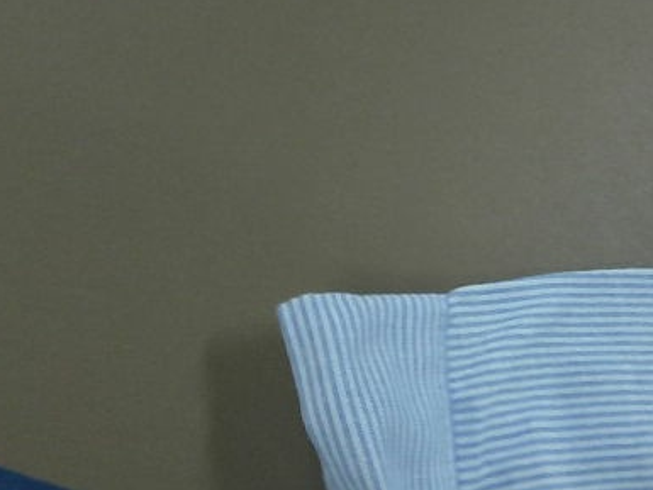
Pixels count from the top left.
Depth to point (265, 272), please. Reply in plain English.
It's about 0.185 metres away.
What's the camera depth reading for point (301, 185)? Reply in plain English.
Depth: 0.192 metres.
depth from camera for point (452, 43)
Reply in plain English.
0.213 metres or so.
Estimate depth: point (635, 480). Reply in plain English.
Close to 0.187 metres.
Is point (260, 65) in excess of 0.3 metres from the lens?
nope
Find the depth of point (214, 328). Reply in plain English.
I'd estimate 0.179 metres.
